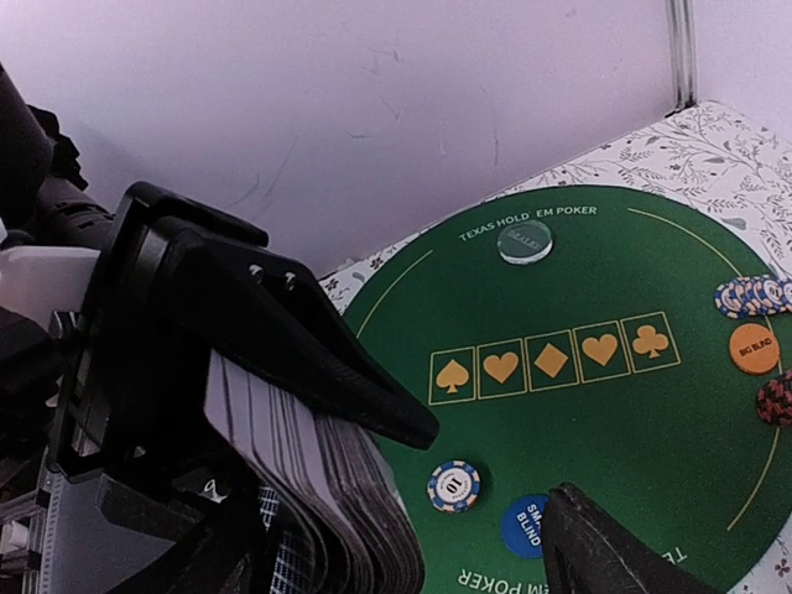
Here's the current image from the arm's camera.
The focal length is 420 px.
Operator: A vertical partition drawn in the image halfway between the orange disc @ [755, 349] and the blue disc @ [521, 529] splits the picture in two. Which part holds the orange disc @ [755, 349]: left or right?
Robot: right
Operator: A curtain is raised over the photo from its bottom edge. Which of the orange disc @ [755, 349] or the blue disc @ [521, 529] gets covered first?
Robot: the blue disc
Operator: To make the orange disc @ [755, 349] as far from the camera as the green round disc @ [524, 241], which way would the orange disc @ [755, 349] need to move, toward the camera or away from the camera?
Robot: away from the camera
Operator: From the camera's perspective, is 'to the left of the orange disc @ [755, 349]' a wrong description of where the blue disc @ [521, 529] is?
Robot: no
